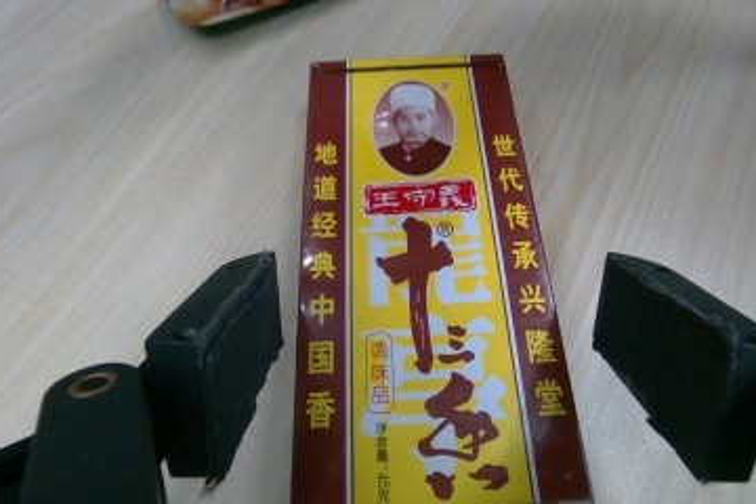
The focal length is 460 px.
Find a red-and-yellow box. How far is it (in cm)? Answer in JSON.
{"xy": [437, 421], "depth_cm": 9.2}
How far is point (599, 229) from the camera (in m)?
0.138
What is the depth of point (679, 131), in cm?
15.3
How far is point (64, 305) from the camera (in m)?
0.129
